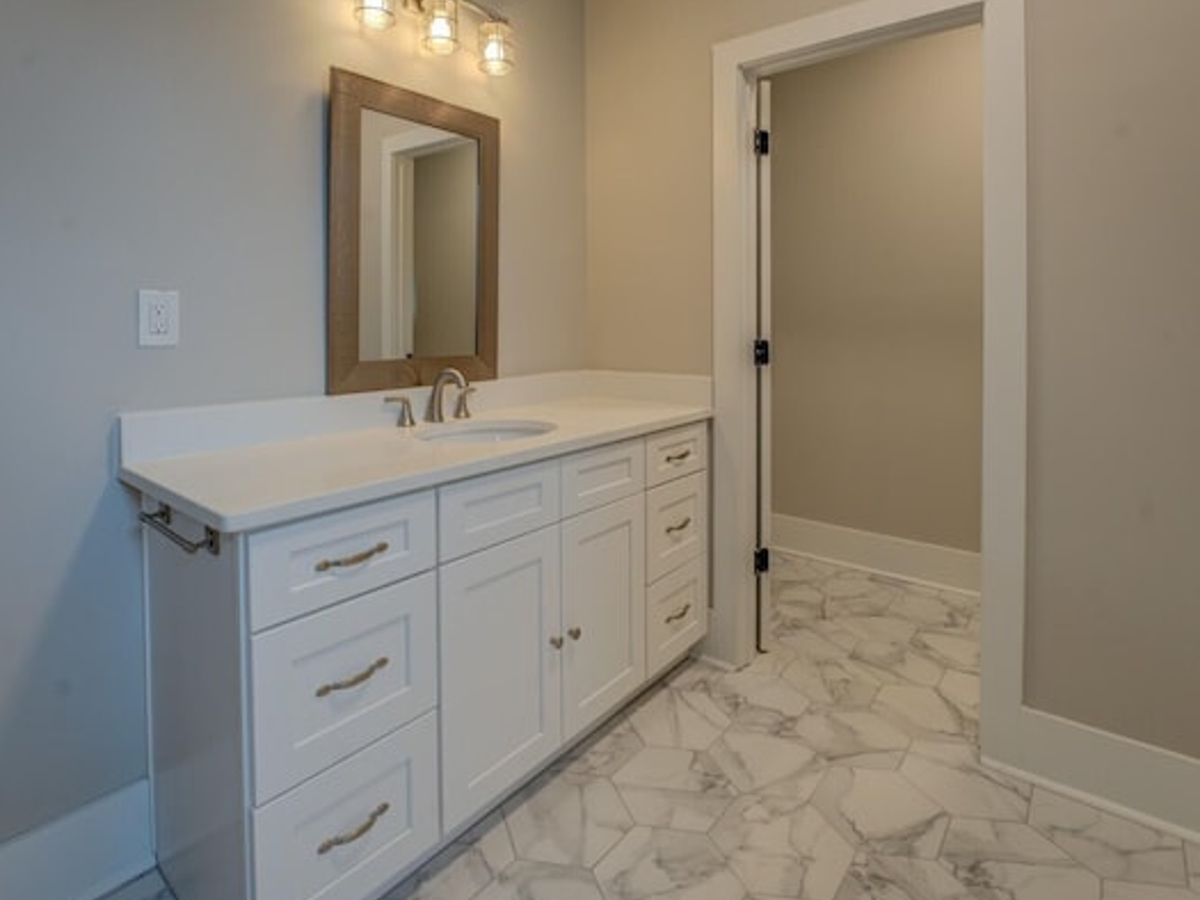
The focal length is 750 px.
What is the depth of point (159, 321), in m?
1.572
